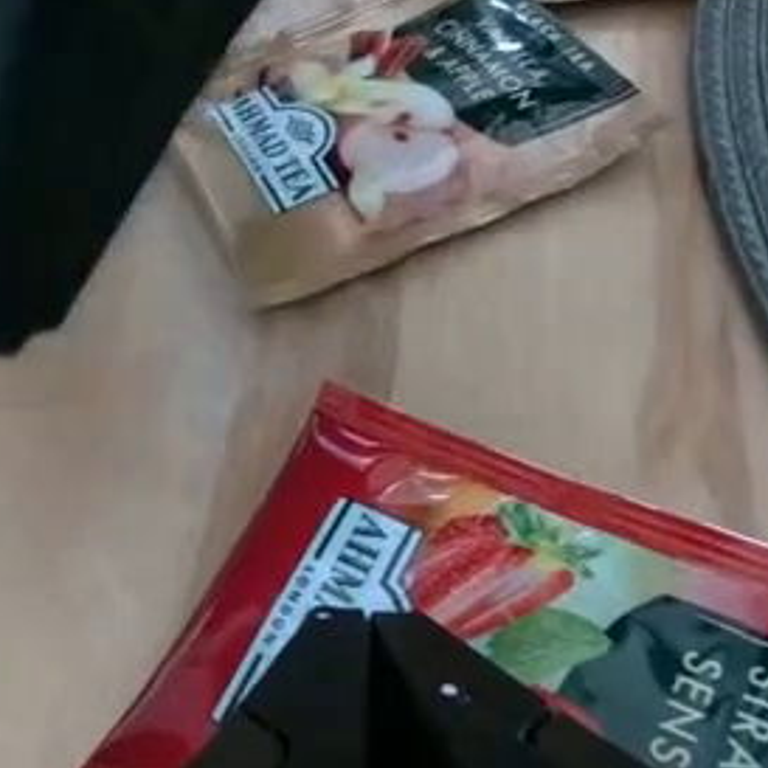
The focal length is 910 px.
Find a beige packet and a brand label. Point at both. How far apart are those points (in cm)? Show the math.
Beige packet: pixel (429, 108), depth ≈ 14.7 cm
Brand label: pixel (279, 130), depth ≈ 15.1 cm
Gap in the image plane ≈ 2.4 cm
Depth gap = 15.1 − 14.7 = 0.4 cm
Total distance = √(gap in the image plane² + depth gap²) = √(2.4² + 0.4²) = 2.4 cm
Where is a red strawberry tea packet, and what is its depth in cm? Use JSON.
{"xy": [715, 648], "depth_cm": 10.0}
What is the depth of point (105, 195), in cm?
9.0
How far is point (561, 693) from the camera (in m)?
0.100
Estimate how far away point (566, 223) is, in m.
0.135
